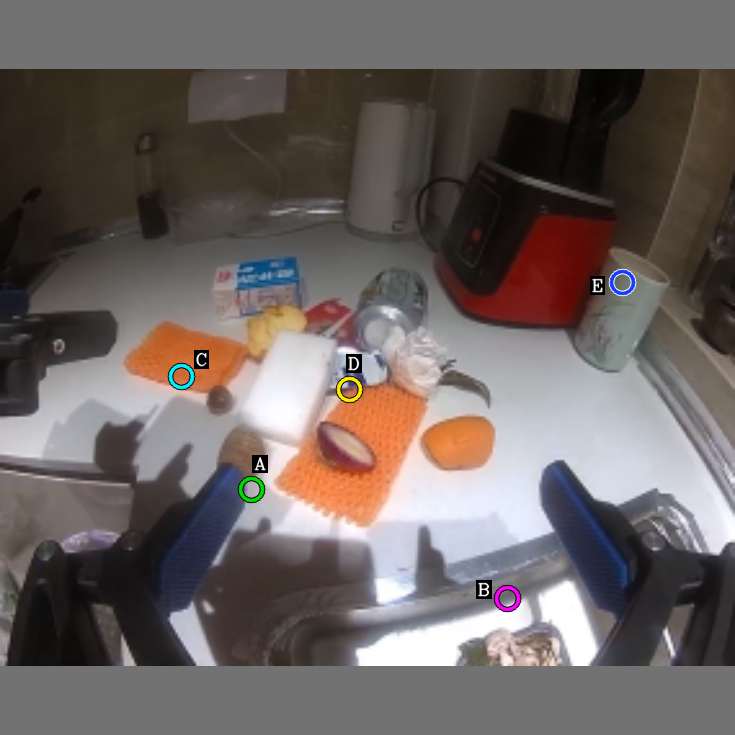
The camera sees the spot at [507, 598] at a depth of 203 millimeters.
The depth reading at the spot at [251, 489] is 252 millimeters.
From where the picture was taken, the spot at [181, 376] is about 318 millimeters away.
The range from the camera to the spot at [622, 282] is 309 millimeters.
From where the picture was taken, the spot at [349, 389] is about 320 millimeters away.
